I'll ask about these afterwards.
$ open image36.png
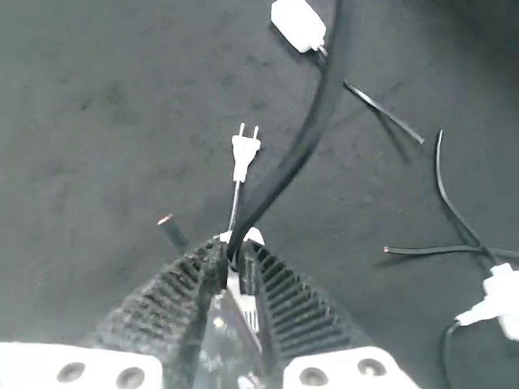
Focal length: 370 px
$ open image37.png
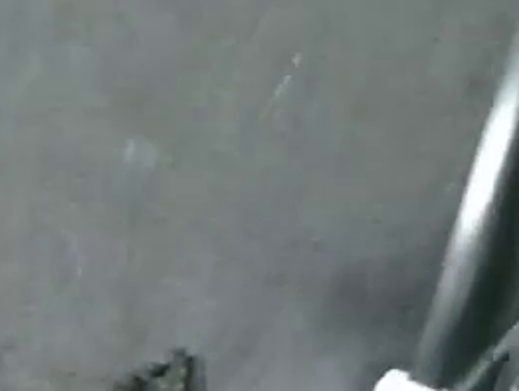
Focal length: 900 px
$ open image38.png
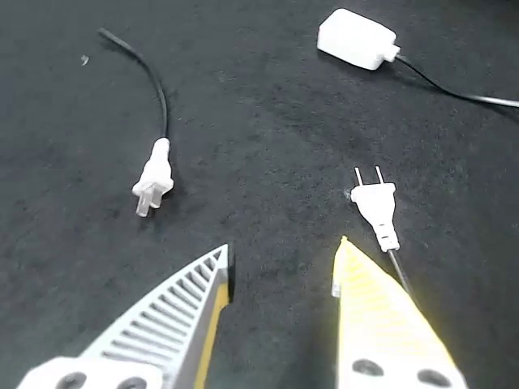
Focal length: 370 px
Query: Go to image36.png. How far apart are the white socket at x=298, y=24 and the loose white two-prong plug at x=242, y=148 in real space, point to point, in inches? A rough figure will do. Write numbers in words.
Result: Five inches
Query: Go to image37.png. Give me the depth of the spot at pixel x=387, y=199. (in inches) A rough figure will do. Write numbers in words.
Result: Six inches
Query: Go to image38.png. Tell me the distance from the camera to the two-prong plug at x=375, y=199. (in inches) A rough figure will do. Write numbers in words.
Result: Eight inches
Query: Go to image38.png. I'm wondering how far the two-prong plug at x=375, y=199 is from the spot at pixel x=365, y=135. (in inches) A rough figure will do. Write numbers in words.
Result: Two inches
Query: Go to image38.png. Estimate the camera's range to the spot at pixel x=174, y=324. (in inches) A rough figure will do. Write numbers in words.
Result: Three inches
